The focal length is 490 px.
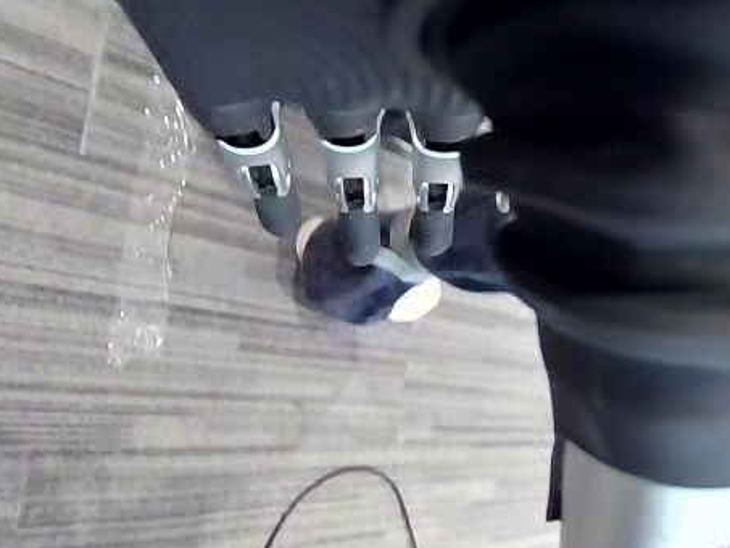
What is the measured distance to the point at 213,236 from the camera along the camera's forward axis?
2.054ft

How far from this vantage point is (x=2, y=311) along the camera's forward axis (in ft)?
1.690

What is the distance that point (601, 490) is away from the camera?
3.42 inches

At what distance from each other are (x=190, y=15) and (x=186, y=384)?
58.0 cm

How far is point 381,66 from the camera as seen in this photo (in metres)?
0.081

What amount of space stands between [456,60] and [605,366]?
4.7 cm

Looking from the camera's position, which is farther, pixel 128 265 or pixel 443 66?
pixel 128 265

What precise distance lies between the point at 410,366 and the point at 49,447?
47.2cm

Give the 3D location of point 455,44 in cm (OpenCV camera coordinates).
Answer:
(1.2, -3.0, 6.6)

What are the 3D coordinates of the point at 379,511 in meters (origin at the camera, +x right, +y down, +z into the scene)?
(0.022, 0.374, 0.740)

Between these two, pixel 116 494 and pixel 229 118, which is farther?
pixel 116 494

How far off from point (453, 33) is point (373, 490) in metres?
0.764

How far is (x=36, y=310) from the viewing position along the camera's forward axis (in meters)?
0.529

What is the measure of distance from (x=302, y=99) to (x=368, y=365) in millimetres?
669

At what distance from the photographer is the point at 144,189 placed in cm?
58.9

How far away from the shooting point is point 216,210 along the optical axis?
0.629 m

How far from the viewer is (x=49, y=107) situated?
1.797 ft

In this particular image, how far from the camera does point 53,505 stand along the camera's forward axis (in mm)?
526

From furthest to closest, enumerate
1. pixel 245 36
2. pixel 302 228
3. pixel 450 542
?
pixel 450 542 > pixel 302 228 > pixel 245 36

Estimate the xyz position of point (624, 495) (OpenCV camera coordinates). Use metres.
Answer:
(0.048, 0.041, 0.083)

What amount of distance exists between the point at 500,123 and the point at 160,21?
53 millimetres

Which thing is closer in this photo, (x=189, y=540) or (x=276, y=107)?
(x=276, y=107)

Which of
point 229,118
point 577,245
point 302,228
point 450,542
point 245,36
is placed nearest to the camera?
point 577,245
